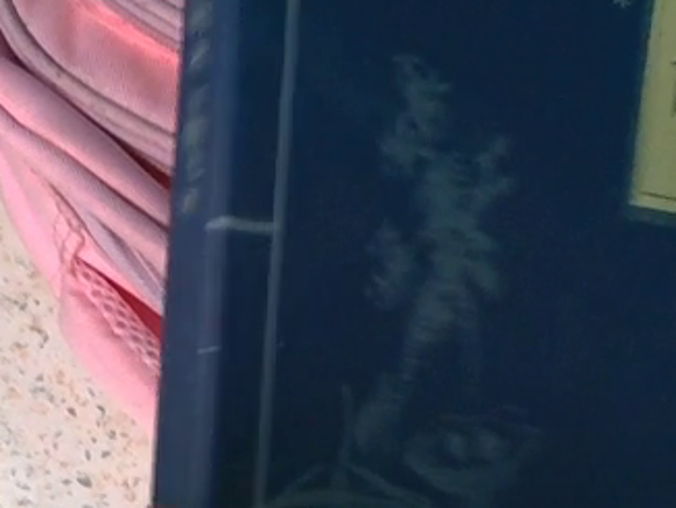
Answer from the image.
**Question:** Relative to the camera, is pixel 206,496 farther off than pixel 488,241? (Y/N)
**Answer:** N

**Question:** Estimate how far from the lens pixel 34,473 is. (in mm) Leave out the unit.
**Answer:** 227

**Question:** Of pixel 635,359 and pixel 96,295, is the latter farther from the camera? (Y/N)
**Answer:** Y

